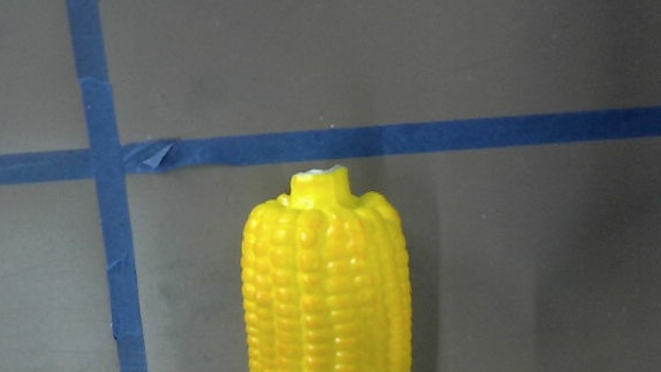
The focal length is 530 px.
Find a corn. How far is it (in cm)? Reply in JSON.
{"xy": [324, 252], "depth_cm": 14.4}
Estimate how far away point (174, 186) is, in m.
0.18
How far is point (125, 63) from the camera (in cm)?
17.2
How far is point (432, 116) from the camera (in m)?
0.18
